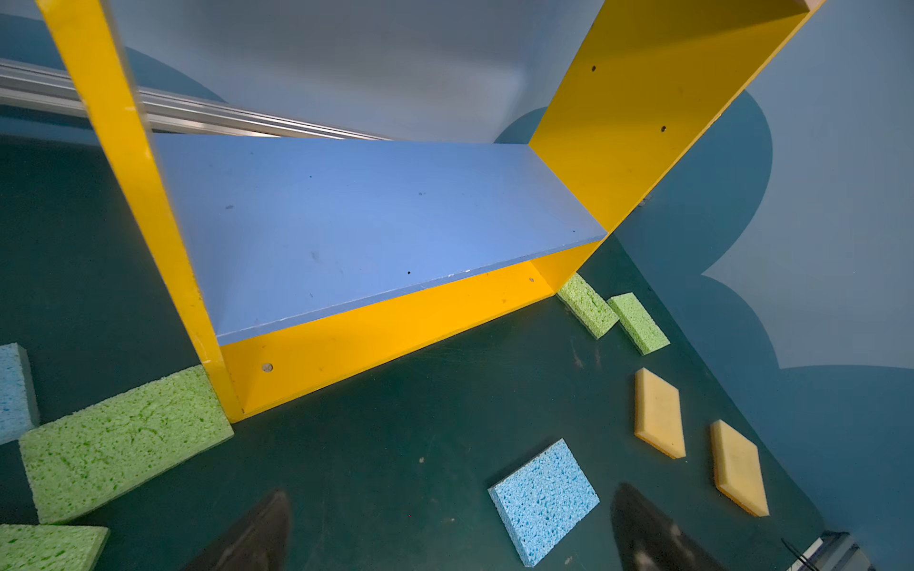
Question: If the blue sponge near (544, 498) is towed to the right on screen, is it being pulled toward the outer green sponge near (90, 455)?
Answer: No

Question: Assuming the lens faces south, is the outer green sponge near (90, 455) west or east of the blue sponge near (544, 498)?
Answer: East

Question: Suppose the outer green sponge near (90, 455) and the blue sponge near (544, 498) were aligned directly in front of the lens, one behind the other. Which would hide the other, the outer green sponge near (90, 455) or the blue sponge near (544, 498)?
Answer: The outer green sponge

